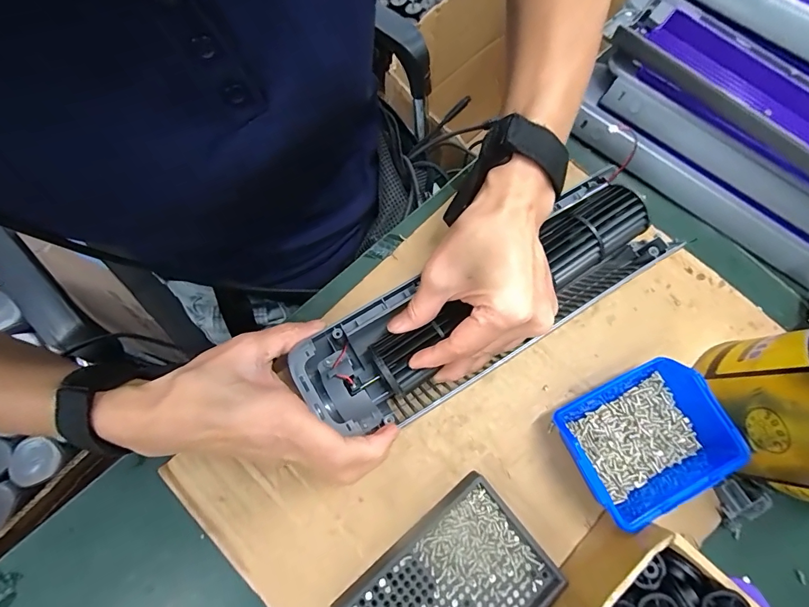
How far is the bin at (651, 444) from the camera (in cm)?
29.9
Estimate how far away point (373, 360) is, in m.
0.27
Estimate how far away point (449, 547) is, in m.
0.27
